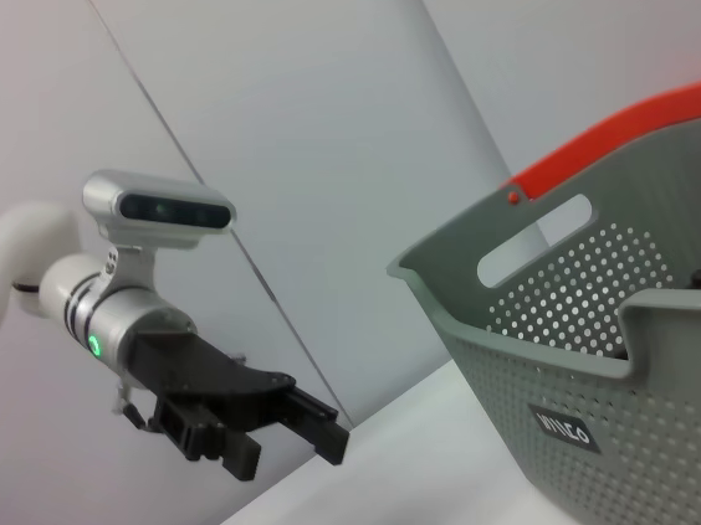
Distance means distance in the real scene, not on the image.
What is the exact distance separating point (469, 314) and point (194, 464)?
15.62 inches

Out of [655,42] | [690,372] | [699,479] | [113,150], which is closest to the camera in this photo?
[690,372]

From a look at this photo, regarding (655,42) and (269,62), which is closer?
(655,42)

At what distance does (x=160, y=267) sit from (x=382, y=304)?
242 mm

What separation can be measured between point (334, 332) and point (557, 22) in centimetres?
39.0

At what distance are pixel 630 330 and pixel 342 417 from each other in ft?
1.970

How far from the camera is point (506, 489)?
56.3cm

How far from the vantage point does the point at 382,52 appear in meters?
0.803

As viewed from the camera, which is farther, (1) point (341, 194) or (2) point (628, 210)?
(1) point (341, 194)

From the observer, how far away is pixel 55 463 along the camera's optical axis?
77.1 cm

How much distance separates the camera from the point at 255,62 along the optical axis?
773 mm

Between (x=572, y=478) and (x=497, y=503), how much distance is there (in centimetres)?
13.6

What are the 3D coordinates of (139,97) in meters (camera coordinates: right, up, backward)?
(-0.206, 0.162, -0.749)

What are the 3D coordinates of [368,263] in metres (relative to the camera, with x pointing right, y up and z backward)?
(0.020, -0.001, -0.830)

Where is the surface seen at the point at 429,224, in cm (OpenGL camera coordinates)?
(8.8, 4.3, -84.1)

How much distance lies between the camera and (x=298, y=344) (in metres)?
0.824

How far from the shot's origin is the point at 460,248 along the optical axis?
557 mm

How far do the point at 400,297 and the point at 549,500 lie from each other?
357mm

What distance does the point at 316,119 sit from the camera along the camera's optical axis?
0.797 m

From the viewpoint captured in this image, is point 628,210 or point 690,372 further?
point 628,210

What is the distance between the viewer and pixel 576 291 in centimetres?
58.5

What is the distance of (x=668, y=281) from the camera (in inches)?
23.52

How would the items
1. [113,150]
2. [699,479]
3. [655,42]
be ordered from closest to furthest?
[699,479], [655,42], [113,150]
